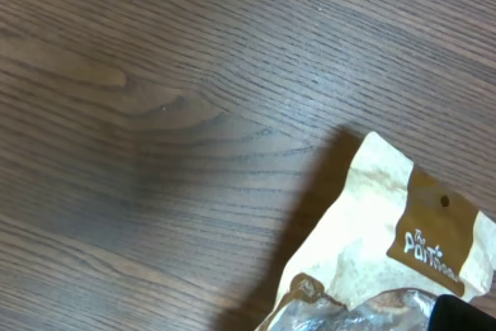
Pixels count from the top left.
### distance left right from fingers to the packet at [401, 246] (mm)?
Right 125 millimeters.

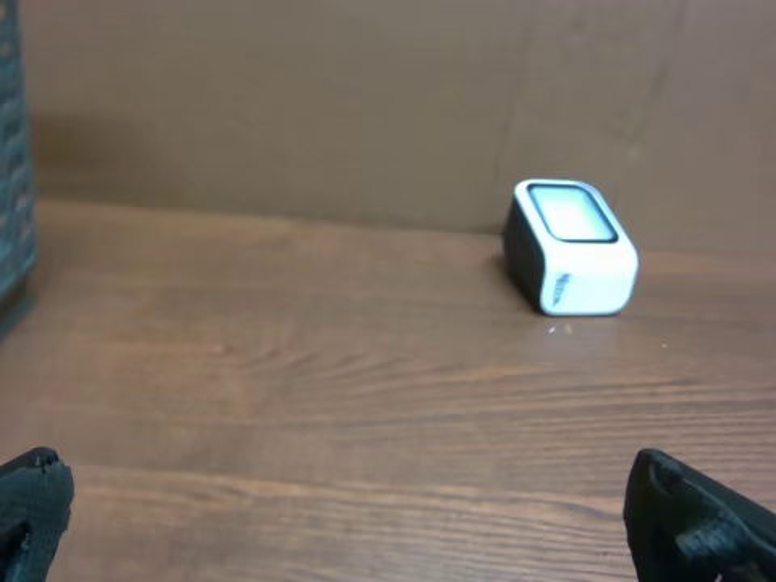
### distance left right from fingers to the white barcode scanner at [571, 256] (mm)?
Right 202 millimeters.

